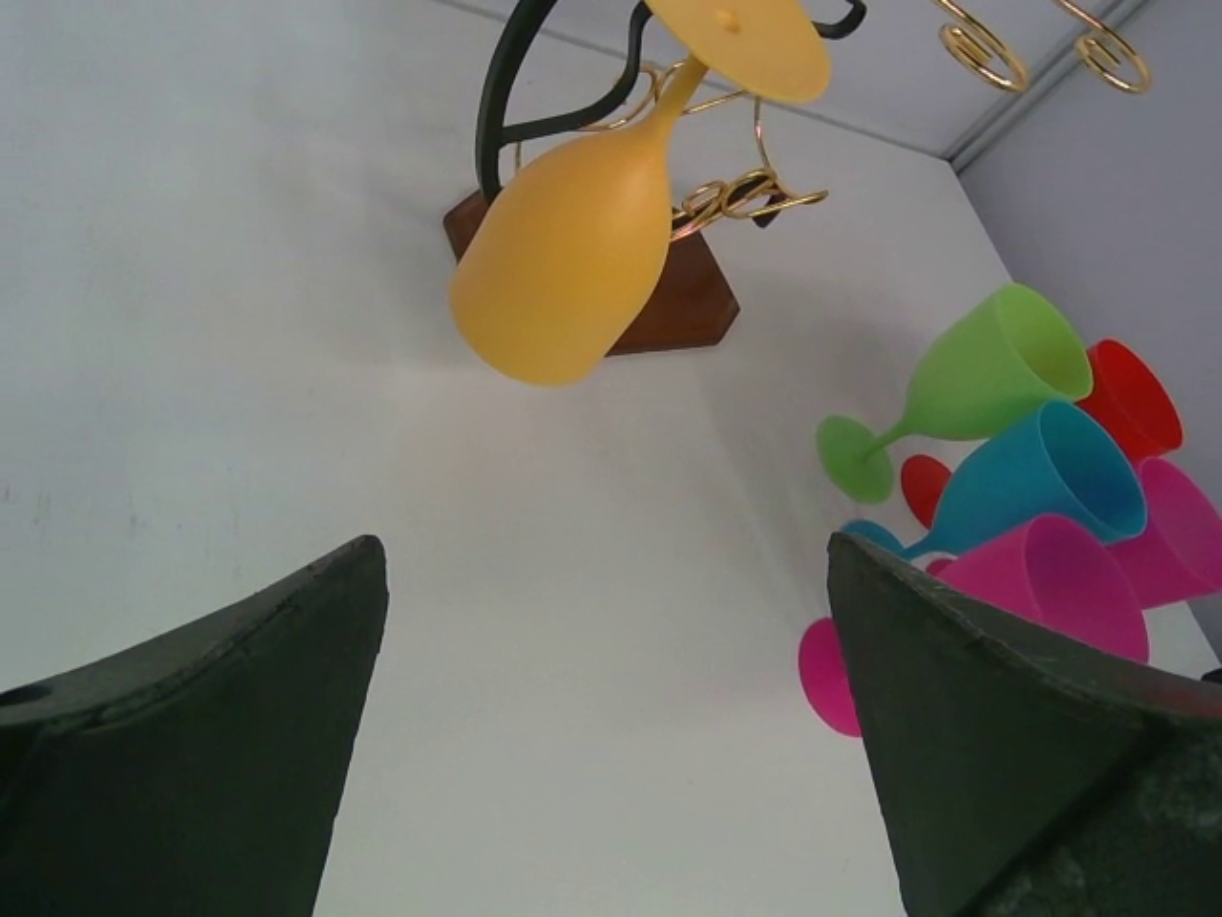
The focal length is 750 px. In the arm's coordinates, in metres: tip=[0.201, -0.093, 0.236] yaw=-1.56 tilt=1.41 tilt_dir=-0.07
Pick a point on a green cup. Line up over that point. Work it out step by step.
Green cup: pixel (1012, 358)
Going straight down, the gripper lands at: (378, 734)
Error right in the picture ≈ 0.296 m
Error up in the picture ≈ 0.202 m
Picture right, in the arm's axes = (cos(yaw), sin(yaw)) = (cos(-1.56), sin(-1.56)) = (0.011, -1.000)
Picture up, in the arm's axes = (-sin(yaw), cos(yaw)) = (1.000, 0.011)
Move = error right · picture right + error up · picture up = 0.296 · (0.011, -1.000) + 0.202 · (1.000, 0.011) = (0.205, -0.294) m
Target = tip + move = (0.201, -0.093) + (0.205, -0.294) = (0.406, -0.387) m
Distance to move = √(0.205² + (-0.294)²) = 0.358 m
Already lined up (within 0.02 m)? 0.358 ≥ 0.02, so no
